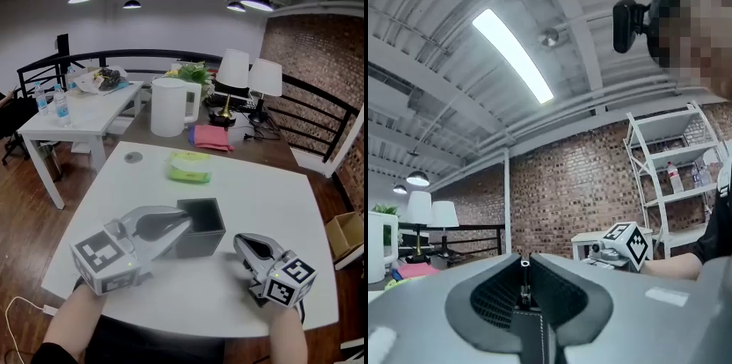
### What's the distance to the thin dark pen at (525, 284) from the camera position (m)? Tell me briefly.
I'd estimate 0.09 m.

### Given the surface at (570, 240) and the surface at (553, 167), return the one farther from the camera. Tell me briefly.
The surface at (553, 167) is more distant.

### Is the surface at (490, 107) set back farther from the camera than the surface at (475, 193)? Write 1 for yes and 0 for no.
0

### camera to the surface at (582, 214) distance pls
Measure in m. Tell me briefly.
Close to 2.08 m.

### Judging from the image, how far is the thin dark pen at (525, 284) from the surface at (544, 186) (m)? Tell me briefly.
roughly 2.34 m

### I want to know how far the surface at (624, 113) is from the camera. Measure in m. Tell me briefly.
That's 2.25 m.

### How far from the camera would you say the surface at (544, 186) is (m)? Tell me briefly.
About 2.43 m from the camera.

